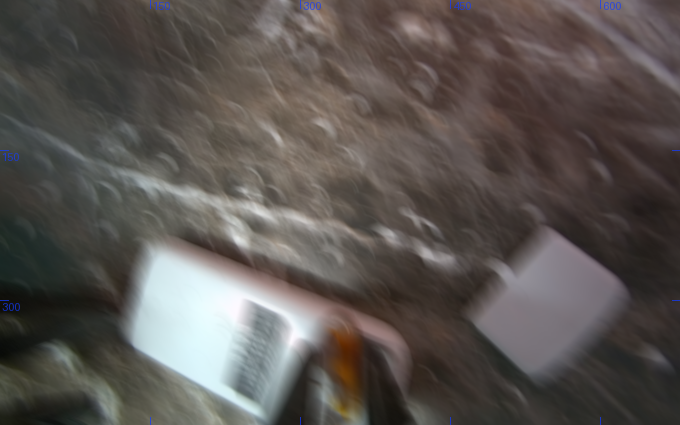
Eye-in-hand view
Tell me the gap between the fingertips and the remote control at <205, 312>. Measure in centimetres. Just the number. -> 6.3
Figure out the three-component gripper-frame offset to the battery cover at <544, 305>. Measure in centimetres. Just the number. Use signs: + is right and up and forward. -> 8.4, 1.7, 0.8
